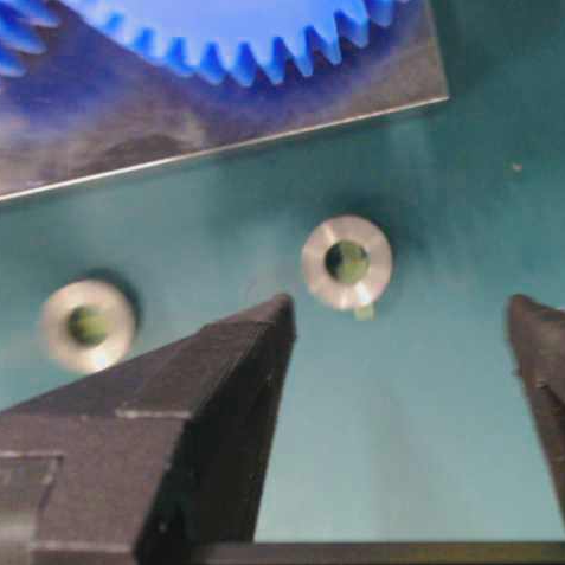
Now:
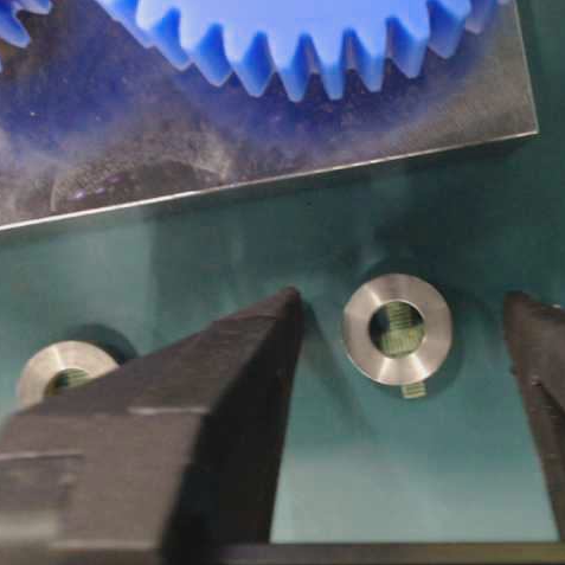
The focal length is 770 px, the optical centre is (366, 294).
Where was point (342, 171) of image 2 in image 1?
[294, 134]
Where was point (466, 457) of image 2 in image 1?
[408, 362]
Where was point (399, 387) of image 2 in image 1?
[352, 312]
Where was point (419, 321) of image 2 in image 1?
[365, 254]
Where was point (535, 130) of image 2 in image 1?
[447, 97]
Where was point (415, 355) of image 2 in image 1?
[362, 283]
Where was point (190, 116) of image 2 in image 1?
[168, 96]
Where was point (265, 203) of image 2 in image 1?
[236, 161]
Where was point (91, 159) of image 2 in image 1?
[91, 134]
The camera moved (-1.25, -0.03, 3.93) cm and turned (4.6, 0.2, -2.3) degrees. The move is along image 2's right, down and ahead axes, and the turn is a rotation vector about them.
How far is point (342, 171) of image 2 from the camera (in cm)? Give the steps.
Same point in image 1: (294, 134)
Lens distortion: small
Without the rotation = (294, 134) rotated by (-4.6, -0.2, 2.3) degrees = (297, 195)
Parallax in x = 297 - 342 = -45 px
Pixels from centre = 297 - 366 = -69 px
Depth = (focal length * move right - pixels from centre * move ahead) / parallax = (770 * (-1.25) - (-69) * 3.93) / (-45) = (-962.5 - (-271.17)) / (-45) = -691.33 / (-45) = 15.4 cm
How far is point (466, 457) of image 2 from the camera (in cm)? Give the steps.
Same point in image 1: (408, 362)
Lens distortion: small
Without the rotation = (408, 362) rotated by (-4.6, -0.2, 2.3) degrees = (402, 426)
Parallax in x = 402 - 466 = -64 px
Pixels from centre = 402 - 366 = 36 px
Depth = (focal length * move right - pixels from centre * move ahead) / parallax = (770 * (-1.25) - 36 * 3.93) / (-64) = (-962.5 - 141.48) / (-64) = -1103.98 / (-64) = 17.2 cm
